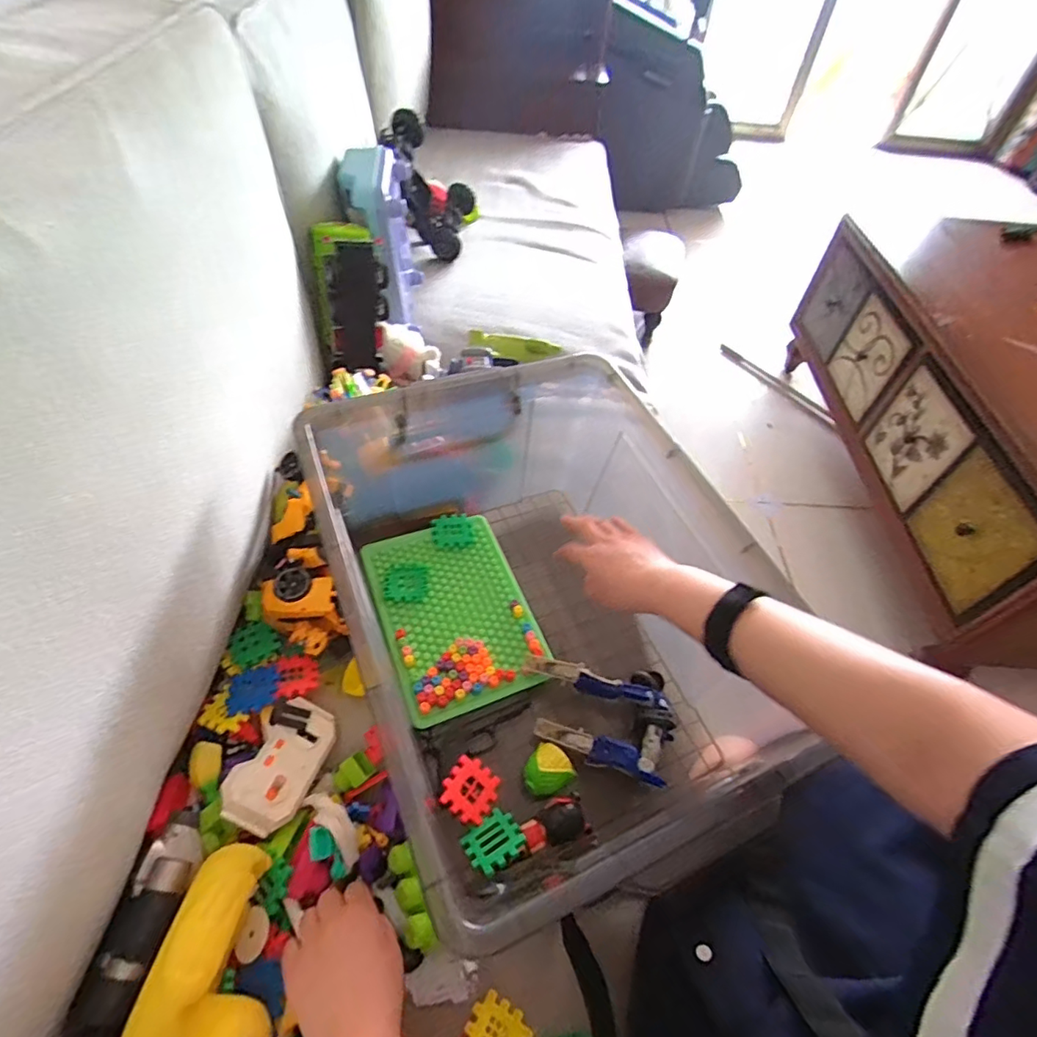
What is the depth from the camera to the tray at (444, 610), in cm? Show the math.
Edge pixels: (416, 530), (483, 707)
Real span across the view ≈ 23.4 cm
Span in pixels = sqrt((483 - 416)^2 + (707 - 530)^2) = 189 px
Focal length ≈ 540 px
Distance from the camera = focal length * real span / span in pixels = 540 * 23.4 / 189 = 66.9 cm
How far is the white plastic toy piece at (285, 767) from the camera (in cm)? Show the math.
Edge pixels: (318, 706), (238, 828)
Real span across the view ≈ 14.5 cm
Span in pixels = sqrt((318 - 238)^2 + (828 - 706)^2) = 146 px
Distance from the camera = focal length * real span / span in pixels = 540 * 14.5 / 146 = 53.6 cm
